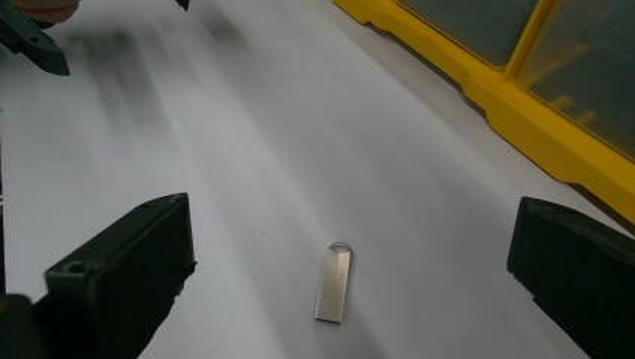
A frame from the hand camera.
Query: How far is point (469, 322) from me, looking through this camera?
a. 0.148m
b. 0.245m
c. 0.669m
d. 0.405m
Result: a.
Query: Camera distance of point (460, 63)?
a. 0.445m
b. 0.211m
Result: b.
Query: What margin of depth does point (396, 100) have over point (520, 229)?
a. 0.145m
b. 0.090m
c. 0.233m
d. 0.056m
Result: a.
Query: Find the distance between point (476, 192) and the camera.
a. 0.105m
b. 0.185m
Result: b.
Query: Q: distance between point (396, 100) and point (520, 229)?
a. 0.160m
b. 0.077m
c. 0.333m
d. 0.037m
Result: a.
